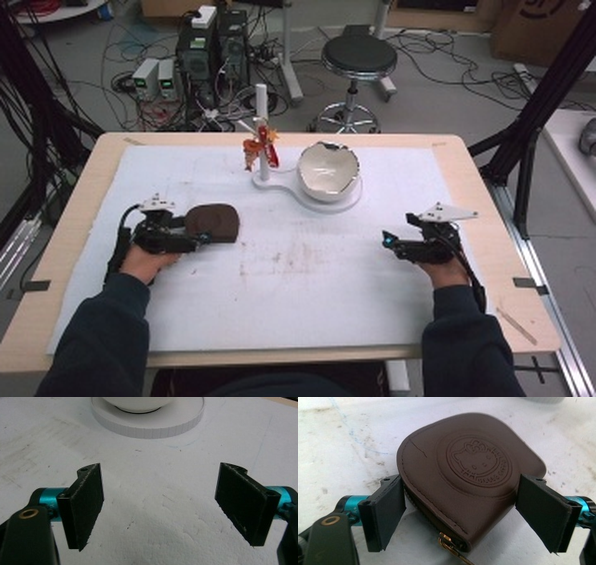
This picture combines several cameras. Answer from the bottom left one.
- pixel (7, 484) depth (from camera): 165 mm
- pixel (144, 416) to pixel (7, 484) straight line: 167 mm
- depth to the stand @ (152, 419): 220 mm
